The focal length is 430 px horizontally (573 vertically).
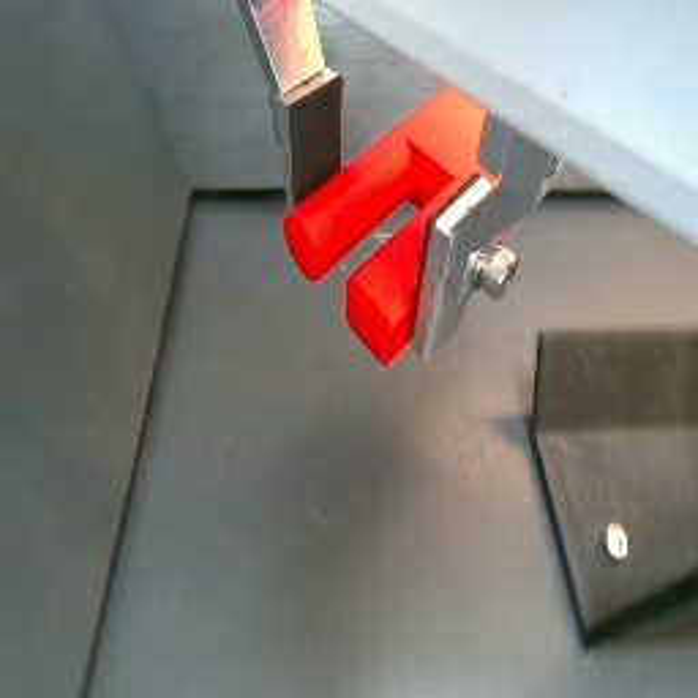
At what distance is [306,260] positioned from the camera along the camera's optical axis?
0.484ft

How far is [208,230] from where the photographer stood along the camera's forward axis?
295 millimetres

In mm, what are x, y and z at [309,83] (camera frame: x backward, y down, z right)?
(-136, -64, -10)

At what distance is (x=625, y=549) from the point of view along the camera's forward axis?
19.1 centimetres

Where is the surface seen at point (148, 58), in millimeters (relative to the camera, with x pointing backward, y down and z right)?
(-287, -150, -131)

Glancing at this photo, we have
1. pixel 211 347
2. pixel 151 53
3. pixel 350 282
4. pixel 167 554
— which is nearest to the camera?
pixel 350 282

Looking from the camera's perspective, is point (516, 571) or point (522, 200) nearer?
point (522, 200)

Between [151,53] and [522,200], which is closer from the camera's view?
[522,200]

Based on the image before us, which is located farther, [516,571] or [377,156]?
[516,571]

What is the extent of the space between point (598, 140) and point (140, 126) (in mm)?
288

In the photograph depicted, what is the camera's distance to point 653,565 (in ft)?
0.636

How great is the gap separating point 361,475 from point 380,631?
0.055 metres

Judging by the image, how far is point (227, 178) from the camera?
300mm

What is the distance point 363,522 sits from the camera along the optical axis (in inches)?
8.14

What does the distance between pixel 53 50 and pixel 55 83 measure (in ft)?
0.057

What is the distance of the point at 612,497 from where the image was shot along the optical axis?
20.8 cm

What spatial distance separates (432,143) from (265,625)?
16.4 cm

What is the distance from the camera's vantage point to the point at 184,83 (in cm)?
29.0

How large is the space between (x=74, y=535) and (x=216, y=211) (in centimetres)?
18.5

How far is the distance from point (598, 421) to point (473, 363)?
0.223 ft

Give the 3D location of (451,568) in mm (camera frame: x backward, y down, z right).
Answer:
(-198, 76, 51)

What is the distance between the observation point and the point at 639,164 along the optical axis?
2.16 inches

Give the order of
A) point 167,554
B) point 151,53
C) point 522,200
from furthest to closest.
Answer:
point 151,53 → point 167,554 → point 522,200
